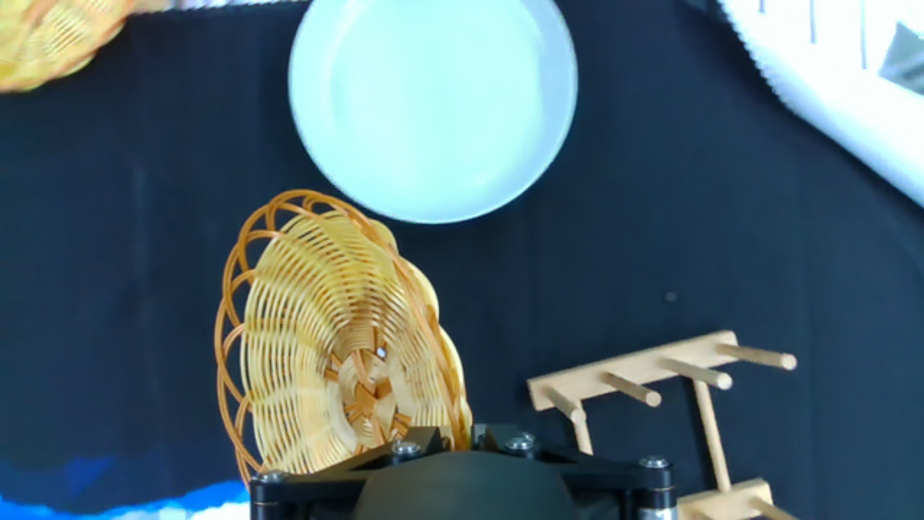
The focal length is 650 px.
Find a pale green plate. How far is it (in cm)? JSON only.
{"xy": [432, 101], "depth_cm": 47.7}
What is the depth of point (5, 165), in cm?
46.4
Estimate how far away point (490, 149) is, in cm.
47.8
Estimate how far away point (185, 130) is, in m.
0.47
